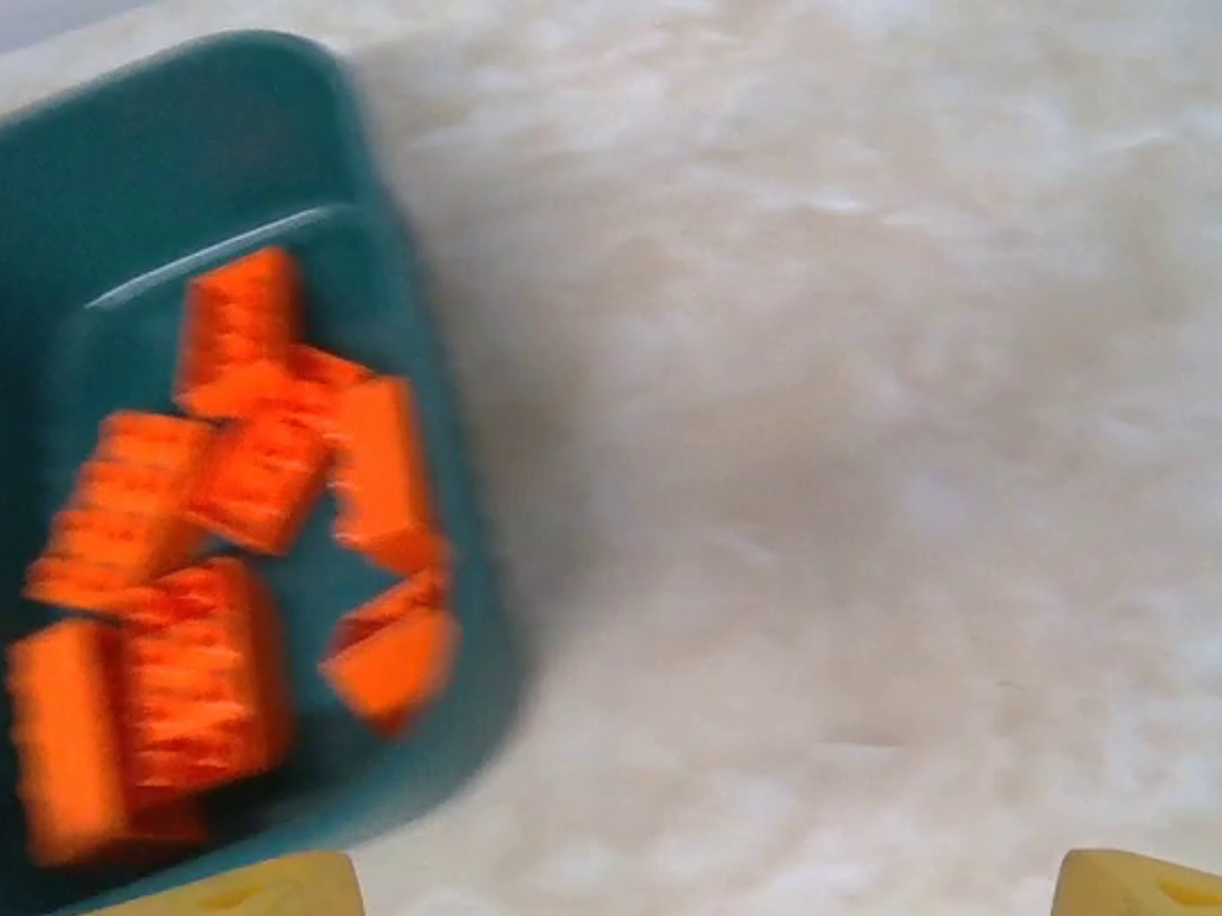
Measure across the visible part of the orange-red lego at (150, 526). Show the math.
Actual size ≈ 3.8 cm
Edge pixels: (77, 490), (195, 549)
Size in the image = √((195 - 77)² + (549 - 490)²) = 132 px
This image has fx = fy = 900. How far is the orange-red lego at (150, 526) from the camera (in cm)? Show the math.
Distance = focal length × actual size / size in the image = 900 × 3.8 / 132 = 25.9 cm
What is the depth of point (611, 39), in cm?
33.4
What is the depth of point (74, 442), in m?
0.302
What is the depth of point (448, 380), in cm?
28.7
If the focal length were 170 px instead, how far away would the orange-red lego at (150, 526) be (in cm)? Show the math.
Distance = focal length × actual size / size in the image = 170 × 3.8 / 132 = 4.9 cm
